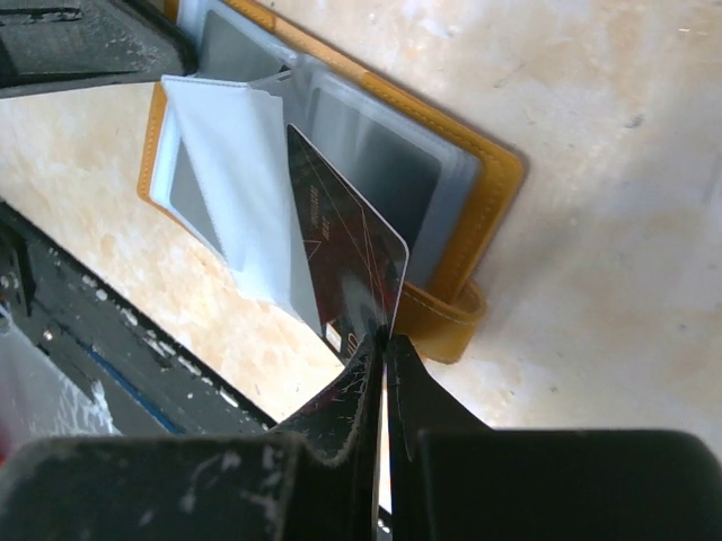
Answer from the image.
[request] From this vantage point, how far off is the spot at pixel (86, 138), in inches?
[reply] 11.0 inches.
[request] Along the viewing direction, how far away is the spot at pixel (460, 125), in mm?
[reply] 138 millimeters.
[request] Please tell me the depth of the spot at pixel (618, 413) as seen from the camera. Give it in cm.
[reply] 13.7 centimeters.
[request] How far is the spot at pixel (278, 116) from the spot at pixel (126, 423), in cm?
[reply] 29.9 centimeters.
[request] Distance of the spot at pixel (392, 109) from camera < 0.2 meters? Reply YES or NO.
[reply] YES.
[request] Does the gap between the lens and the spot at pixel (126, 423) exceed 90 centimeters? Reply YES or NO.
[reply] NO.
